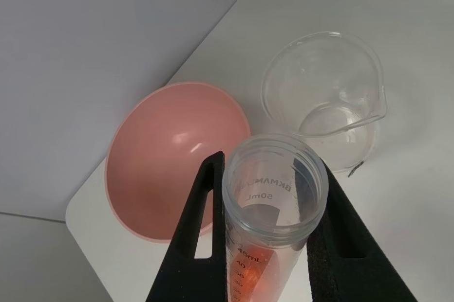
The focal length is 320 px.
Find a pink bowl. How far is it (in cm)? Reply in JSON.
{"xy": [186, 123], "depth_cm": 32.7}
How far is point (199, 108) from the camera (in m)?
0.311
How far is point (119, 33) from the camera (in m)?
0.320
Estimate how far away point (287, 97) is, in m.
0.337
